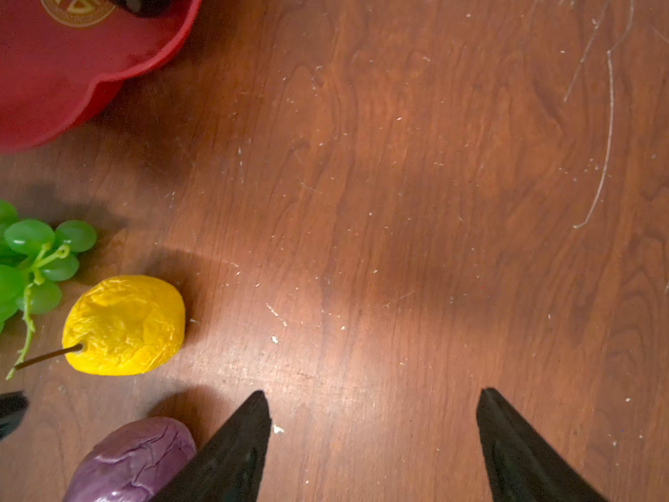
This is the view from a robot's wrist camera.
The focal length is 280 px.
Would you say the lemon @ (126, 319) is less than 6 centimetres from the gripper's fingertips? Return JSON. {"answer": false}
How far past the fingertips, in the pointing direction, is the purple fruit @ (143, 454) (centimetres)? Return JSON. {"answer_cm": 2.9}
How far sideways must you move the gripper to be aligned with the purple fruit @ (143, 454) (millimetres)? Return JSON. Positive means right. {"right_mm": -124}
